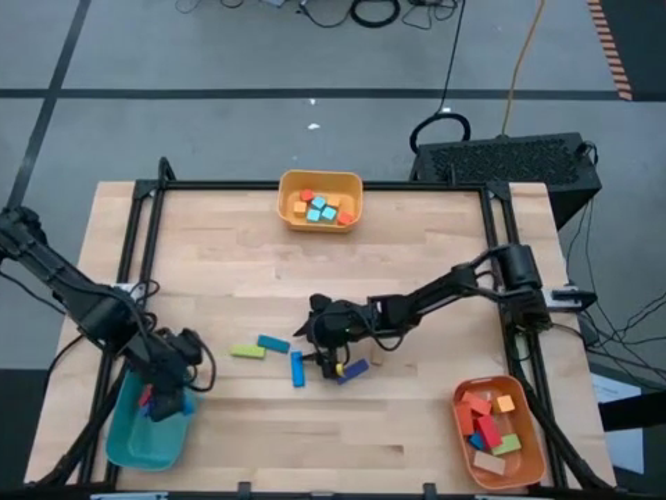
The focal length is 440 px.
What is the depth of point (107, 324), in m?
0.632
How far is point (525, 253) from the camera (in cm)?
69.6
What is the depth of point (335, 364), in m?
0.910
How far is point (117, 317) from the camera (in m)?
0.639
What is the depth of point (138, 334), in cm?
65.5
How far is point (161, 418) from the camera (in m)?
0.699
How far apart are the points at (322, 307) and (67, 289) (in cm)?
49.7
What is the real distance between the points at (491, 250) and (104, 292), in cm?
60.5
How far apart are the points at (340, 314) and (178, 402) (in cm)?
32.0
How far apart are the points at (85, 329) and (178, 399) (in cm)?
18.6
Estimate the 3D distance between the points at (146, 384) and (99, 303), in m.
0.182
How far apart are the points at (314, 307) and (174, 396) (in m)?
0.355
